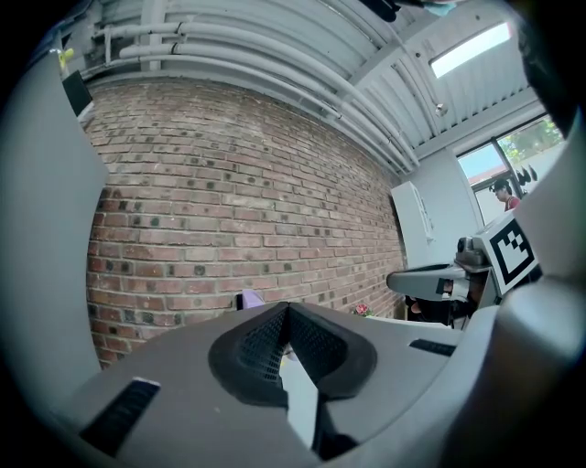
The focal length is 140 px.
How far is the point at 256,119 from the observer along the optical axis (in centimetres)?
76.4

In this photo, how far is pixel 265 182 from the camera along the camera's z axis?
0.673 m

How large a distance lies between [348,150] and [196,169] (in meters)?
1.431

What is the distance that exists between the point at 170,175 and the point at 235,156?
32.1cm

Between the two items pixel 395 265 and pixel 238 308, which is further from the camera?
pixel 395 265

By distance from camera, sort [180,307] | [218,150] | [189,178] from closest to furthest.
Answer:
1. [180,307]
2. [189,178]
3. [218,150]

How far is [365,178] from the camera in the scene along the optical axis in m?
1.305

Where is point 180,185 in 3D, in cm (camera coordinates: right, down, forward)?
(-46.3, -20.2, 46.7)

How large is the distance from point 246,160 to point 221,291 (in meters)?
0.627

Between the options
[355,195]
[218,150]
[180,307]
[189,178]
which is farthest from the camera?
[355,195]

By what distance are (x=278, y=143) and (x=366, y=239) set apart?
94.3cm

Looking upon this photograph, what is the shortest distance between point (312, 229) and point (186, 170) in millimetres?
685

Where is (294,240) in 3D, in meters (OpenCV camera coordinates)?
(0.011, 0.036, 0.675)

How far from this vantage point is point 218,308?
441 millimetres

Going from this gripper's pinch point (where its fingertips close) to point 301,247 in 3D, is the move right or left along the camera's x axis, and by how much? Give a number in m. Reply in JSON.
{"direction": "right", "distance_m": 0.040}

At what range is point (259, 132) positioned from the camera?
0.744 meters

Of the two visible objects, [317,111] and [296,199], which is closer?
[296,199]

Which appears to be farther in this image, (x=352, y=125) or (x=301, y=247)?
(x=352, y=125)

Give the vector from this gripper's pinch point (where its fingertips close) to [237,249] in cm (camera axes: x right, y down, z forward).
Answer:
(-22.8, 1.0, 42.3)

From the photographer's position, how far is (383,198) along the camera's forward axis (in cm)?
142.8

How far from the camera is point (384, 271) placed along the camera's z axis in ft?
3.473

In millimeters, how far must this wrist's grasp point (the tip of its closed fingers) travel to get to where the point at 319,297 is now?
637

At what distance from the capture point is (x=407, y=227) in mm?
1295

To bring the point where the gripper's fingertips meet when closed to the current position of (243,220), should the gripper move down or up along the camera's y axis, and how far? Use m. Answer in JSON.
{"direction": "up", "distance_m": 0.108}

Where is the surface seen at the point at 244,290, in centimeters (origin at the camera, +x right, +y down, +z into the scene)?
(-18.3, 22.2, 49.9)

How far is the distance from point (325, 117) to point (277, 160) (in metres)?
1.147

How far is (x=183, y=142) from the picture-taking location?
498 millimetres
